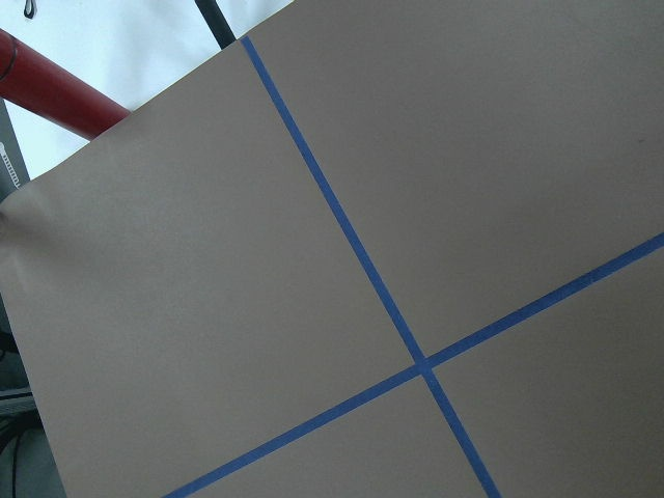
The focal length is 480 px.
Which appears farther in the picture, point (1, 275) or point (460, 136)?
point (1, 275)

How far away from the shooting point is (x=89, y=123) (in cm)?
60.6

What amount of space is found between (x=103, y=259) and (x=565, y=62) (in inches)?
20.21

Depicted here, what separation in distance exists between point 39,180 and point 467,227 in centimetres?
50.0

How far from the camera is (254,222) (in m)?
0.50

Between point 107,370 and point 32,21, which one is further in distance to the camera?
point 32,21

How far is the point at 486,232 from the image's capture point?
1.430 feet

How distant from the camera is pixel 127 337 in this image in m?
0.52

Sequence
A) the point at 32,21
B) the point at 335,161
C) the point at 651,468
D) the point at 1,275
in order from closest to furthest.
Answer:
the point at 651,468 → the point at 335,161 → the point at 1,275 → the point at 32,21

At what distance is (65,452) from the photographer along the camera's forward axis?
1.684 ft

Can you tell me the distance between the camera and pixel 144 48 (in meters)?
0.68

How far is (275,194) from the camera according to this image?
49.7 centimetres

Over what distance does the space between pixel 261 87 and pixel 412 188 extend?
201mm

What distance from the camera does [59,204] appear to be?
0.57 metres

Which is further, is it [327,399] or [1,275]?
[1,275]

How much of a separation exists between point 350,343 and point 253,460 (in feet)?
0.48

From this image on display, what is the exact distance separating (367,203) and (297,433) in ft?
0.75

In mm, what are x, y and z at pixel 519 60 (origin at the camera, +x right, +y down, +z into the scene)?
(175, -179, 452)

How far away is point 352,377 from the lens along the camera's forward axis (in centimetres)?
44.7

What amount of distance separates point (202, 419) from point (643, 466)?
15.25 inches

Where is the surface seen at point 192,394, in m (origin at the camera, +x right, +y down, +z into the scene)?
(-0.141, 0.144, 0.486)

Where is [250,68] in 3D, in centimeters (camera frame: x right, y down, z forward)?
(-9.0, -20.0, 52.7)

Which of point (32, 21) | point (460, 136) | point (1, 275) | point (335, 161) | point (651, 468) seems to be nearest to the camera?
point (651, 468)
